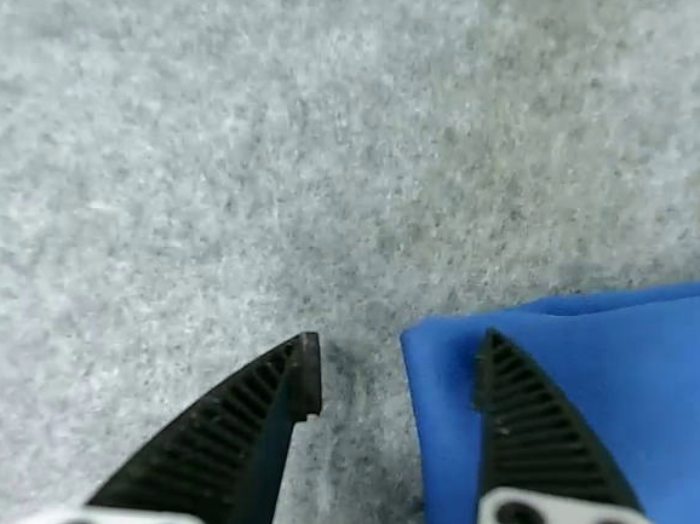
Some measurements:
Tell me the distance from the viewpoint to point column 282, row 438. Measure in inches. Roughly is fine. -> Depth: 4 inches.
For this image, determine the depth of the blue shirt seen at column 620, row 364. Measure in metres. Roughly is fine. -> It's roughly 0.13 metres from the lens.
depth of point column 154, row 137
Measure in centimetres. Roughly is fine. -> It's 12 centimetres away.
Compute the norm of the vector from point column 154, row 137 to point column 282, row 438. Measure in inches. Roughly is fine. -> It comes to 3 inches.
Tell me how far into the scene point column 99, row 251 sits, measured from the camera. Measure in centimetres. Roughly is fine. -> 12 centimetres from the camera.
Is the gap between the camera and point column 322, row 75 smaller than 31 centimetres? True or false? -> True.
